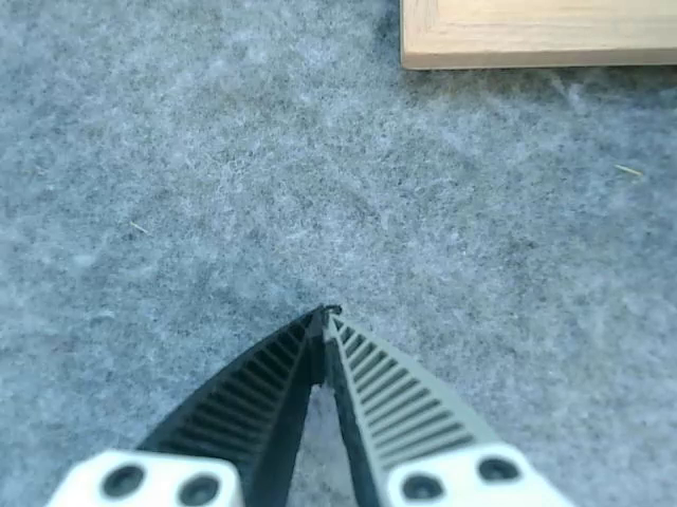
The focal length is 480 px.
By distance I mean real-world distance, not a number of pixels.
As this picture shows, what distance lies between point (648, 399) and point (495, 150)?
0.08 meters

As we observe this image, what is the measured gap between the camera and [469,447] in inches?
3.10

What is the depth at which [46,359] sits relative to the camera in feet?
0.44

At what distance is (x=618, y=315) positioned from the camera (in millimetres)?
128

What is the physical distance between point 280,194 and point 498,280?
0.07 metres

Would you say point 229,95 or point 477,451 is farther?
point 229,95

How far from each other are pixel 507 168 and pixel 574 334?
0.05 meters

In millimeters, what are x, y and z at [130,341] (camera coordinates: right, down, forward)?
(-58, 24, 134)

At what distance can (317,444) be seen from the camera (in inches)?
5.05

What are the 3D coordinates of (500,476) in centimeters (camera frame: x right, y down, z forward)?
(2.5, 3.4, 7.3)

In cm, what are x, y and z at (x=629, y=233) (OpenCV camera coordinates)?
(7.9, -0.6, 13.0)

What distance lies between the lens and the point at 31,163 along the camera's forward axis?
0.465ft

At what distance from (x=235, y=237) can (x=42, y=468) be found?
0.08 m

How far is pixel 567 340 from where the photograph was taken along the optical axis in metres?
0.13

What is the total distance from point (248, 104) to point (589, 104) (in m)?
0.10

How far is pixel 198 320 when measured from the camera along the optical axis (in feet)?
0.44

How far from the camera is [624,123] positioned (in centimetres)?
13.3

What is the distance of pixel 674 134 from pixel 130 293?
0.16 metres

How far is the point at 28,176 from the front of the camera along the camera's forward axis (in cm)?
14.1

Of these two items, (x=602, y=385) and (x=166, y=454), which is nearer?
(x=166, y=454)
